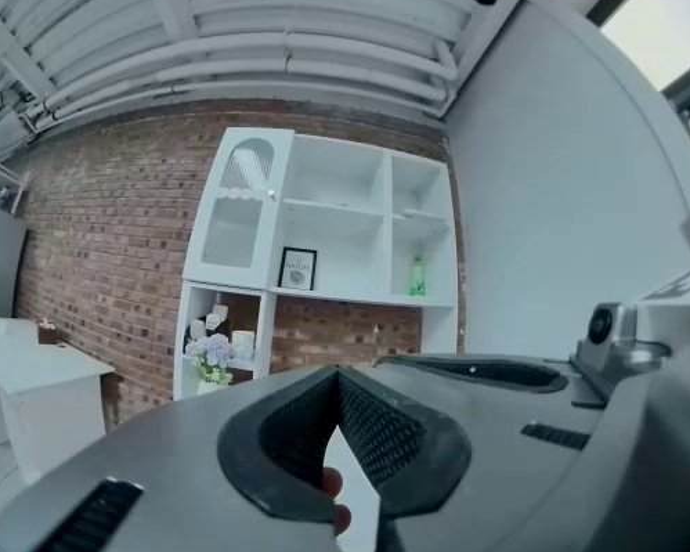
Depth check: which is nearer the camera, the cabinet door @ (241, 202) or pixel (163, 334)?
Answer:
the cabinet door @ (241, 202)
Please report the distance between the lens and pixel (387, 442).
Answer:
0.070 meters
How far is pixel (201, 127) to the cabinet door @ (241, 202)?
Answer:
0.937 meters
depth of pixel (162, 115)
Answer:
0.936 meters
What is the depth value of pixel (313, 382)?
Answer:
0.092 meters
